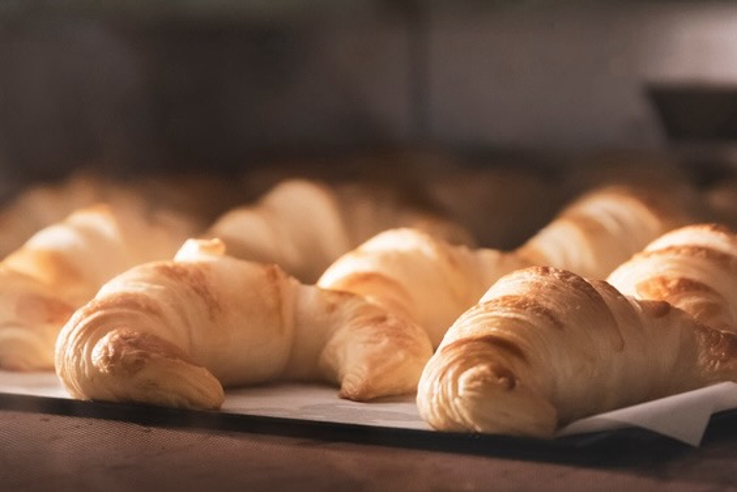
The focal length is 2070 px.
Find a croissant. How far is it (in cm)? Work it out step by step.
Pixel: (230, 334)
Opposite edges: (60, 334), (429, 342)
Span in pixels = √((429 - 60)² + (342 - 334)²) = 369 px
Real span ≈ 13.0 cm
Depth = focal length · real span / span in pixels = 2070 · 13.0 / 369 = 72.9 cm
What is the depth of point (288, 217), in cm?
92.1
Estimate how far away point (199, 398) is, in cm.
68.5
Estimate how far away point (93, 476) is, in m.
0.617
